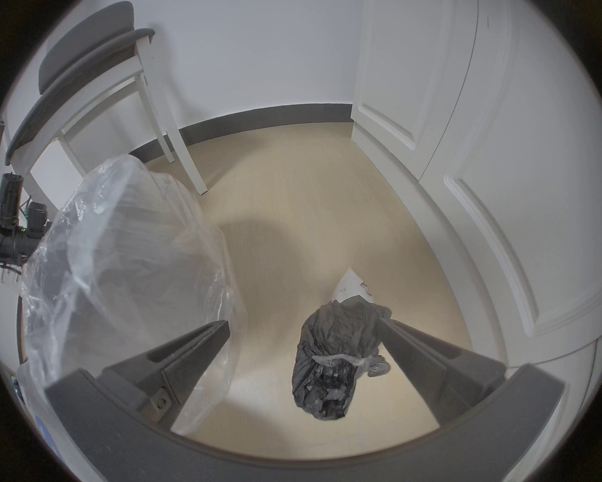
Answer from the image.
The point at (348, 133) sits 24 inches from the camera.
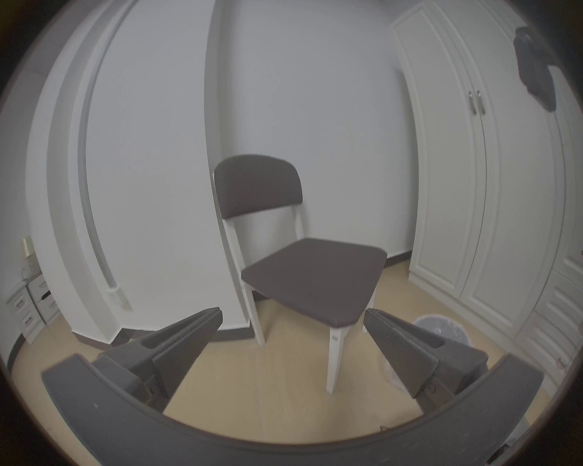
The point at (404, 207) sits 40 inches from the camera.
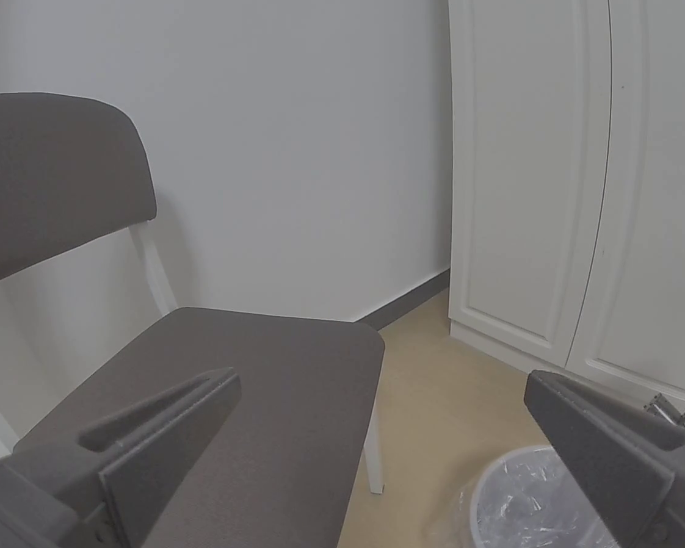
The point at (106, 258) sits 22 inches from the camera.
